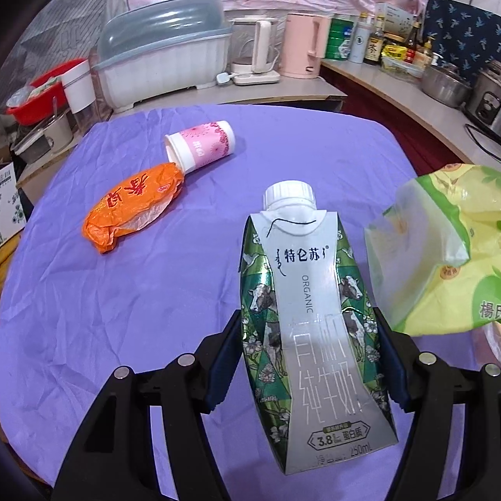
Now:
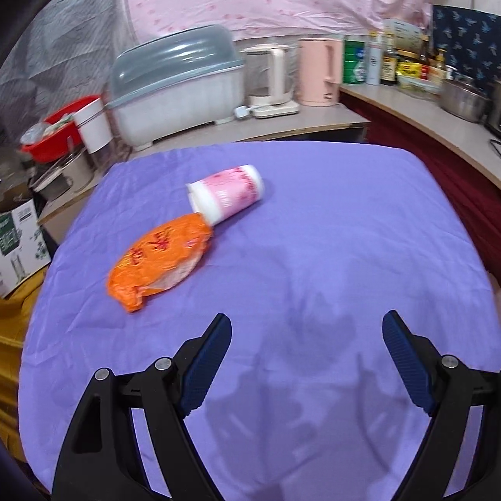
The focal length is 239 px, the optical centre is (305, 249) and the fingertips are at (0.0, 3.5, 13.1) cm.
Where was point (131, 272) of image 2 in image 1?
[106, 214]
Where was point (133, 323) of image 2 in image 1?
[104, 263]
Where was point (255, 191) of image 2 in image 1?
[228, 144]
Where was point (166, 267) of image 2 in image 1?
[139, 208]
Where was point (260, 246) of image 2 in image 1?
[228, 194]
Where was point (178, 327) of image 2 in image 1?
[146, 267]
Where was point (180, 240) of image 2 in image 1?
[154, 185]
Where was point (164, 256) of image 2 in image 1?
[138, 199]
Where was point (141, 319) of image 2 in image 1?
[112, 259]
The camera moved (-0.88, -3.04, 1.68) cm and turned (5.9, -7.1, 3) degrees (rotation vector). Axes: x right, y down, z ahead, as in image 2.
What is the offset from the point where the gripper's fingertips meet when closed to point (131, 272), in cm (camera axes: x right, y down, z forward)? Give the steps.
In image 1: (106, 214)
Lens distortion: too large to triangulate
Estimated depth ≈ 20.3 cm
Right of the camera ≈ -18.4 cm
Down from the camera ≈ 2.4 cm
Offset = (right, down, depth) − fingertips = (-18.4, 2.4, 20.3) − (0.0, 3.5, 13.1) = (-18.4, -1.1, 7.2) cm
Would closing now pinch that exact spot? no
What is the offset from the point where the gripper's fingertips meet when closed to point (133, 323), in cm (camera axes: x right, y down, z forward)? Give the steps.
In image 1: (104, 263)
Lens distortion: too large to triangulate
Estimated depth ≈ 19.6 cm
Right of the camera ≈ -18.2 cm
Down from the camera ≈ 7.8 cm
Offset = (right, down, depth) − fingertips = (-18.2, 7.8, 19.6) − (0.0, 3.5, 13.1) = (-18.2, 4.3, 6.5) cm
Would closing now pinch that exact spot? no
